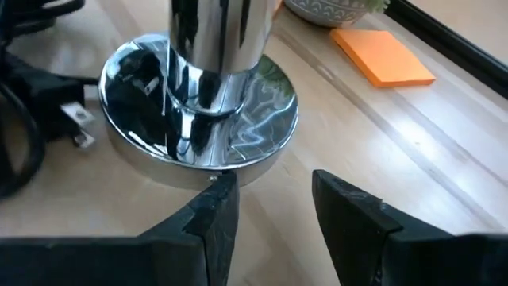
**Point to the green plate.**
Not in the image.

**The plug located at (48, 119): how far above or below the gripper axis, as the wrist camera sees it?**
1.1 in up.

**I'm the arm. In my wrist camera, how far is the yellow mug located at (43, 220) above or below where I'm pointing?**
No yellow mug in view.

